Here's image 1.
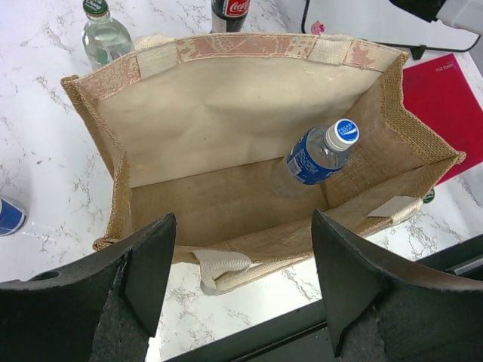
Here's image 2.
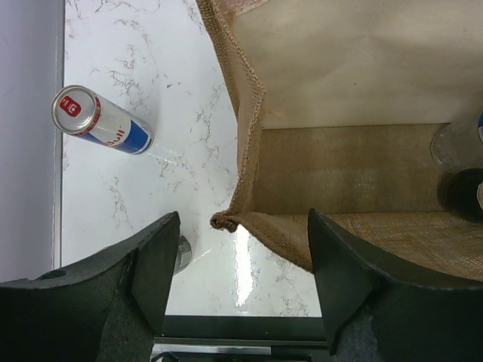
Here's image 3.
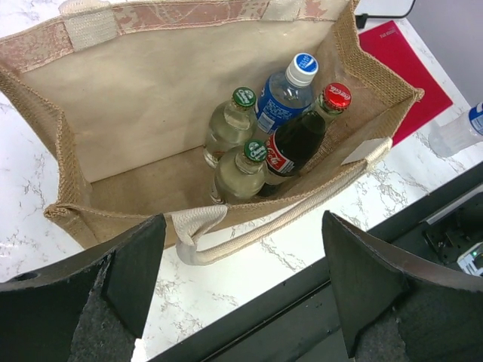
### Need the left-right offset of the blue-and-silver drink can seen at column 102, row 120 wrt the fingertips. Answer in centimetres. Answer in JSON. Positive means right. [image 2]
{"right_cm": -14.9}

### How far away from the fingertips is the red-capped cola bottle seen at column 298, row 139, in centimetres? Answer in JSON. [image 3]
{"result_cm": 19.6}

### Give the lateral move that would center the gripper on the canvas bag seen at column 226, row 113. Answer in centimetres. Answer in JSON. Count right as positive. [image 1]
{"right_cm": -2.3}

